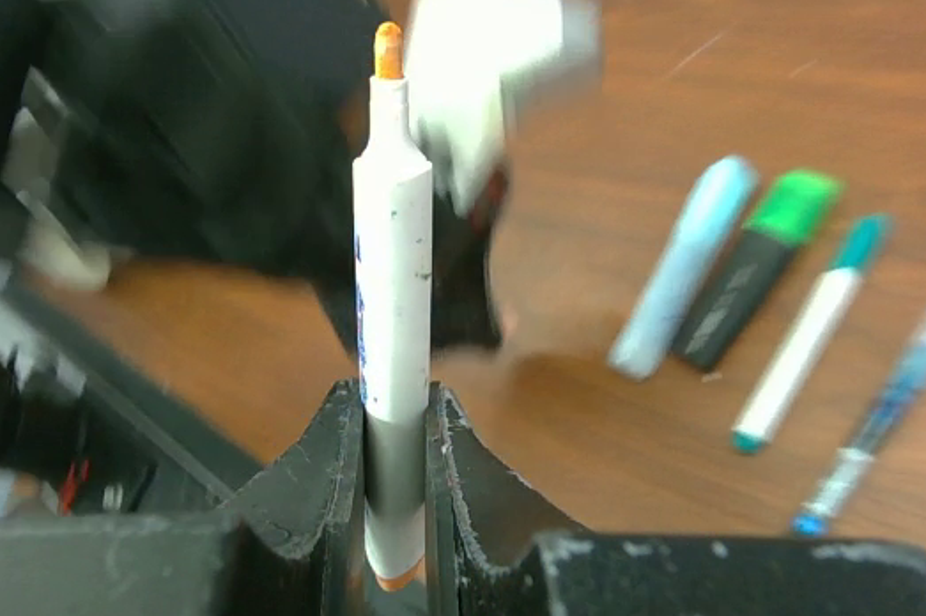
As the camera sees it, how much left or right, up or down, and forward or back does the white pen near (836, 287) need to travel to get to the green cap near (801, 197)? left: 0.9 centimetres, then up: 4.3 centimetres, then forward: 1.3 centimetres
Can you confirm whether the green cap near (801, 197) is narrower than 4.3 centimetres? yes
